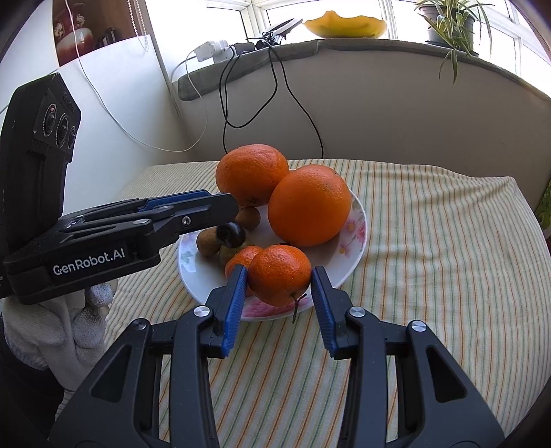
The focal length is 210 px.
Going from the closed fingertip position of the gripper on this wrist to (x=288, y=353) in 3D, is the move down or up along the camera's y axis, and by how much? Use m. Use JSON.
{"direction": "down", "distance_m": 0.059}

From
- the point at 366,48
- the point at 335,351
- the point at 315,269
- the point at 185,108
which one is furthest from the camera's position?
the point at 185,108

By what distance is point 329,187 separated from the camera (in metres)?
0.146

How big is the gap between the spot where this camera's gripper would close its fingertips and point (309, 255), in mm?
54

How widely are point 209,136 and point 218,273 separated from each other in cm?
50.2

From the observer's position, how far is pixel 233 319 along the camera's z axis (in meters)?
0.080

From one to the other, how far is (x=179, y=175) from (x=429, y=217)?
0.415 m

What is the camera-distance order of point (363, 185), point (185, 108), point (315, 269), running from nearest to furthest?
point (315, 269), point (363, 185), point (185, 108)

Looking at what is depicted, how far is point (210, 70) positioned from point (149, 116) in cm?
21.5

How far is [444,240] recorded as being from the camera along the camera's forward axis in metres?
0.160

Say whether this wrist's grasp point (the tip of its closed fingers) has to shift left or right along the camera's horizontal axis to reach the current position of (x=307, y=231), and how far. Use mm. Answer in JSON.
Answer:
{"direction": "right", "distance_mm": 22}

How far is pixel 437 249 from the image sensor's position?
0.511 feet

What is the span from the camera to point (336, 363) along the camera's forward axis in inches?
4.52

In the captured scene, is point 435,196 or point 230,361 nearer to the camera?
point 230,361

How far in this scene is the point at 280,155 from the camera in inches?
7.36

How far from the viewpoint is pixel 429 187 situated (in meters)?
0.209

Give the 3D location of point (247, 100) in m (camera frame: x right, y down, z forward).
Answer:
(-0.072, -0.281, 0.448)

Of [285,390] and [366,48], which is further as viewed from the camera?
[366,48]

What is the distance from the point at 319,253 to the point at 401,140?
378 millimetres

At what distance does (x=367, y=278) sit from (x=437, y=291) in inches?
2.56

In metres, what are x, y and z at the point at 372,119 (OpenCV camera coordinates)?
(0.202, -0.211, 0.384)

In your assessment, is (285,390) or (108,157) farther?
(108,157)

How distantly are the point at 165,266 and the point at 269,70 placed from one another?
0.424 meters

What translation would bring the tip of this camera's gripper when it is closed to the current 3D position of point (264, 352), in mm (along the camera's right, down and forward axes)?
(-10, 61, 2)

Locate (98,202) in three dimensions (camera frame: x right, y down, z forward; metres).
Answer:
(-0.428, -0.038, 0.373)

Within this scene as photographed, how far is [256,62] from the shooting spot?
0.373 m

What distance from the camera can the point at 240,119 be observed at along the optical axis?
49.3cm
